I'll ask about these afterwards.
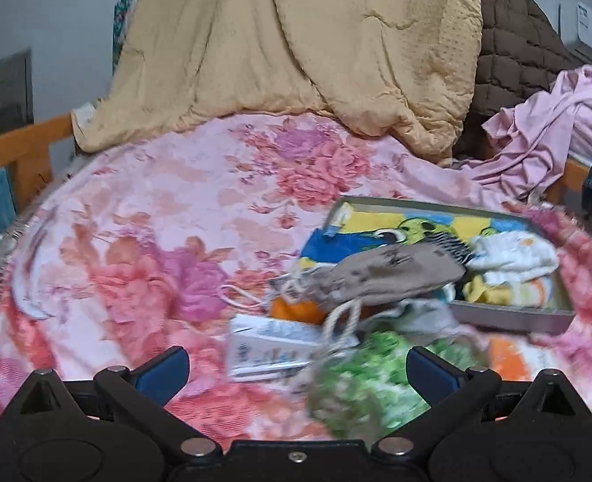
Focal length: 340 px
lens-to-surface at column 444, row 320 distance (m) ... 0.272
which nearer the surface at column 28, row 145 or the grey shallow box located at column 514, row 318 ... grey shallow box located at column 514, row 318
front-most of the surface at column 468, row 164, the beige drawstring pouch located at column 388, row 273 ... beige drawstring pouch located at column 388, row 273
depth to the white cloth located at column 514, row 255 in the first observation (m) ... 0.358
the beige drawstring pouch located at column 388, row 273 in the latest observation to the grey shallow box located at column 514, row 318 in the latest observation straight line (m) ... 0.182
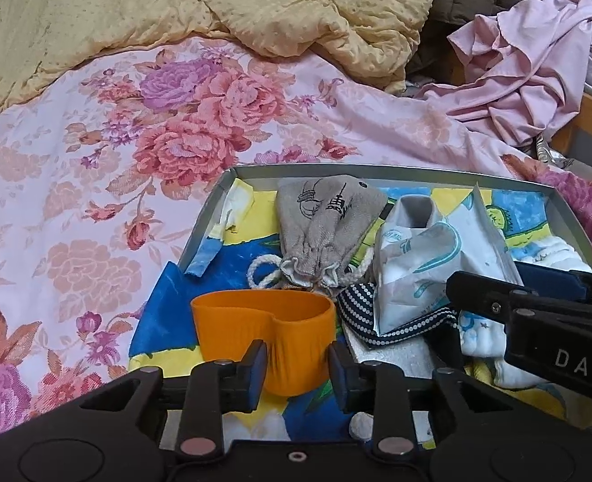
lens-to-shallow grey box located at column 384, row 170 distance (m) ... 0.311
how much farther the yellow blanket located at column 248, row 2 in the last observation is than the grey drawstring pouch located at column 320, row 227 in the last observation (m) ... 0.248
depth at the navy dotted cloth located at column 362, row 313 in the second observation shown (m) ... 0.201
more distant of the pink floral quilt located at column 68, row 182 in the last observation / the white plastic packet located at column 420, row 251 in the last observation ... pink floral quilt
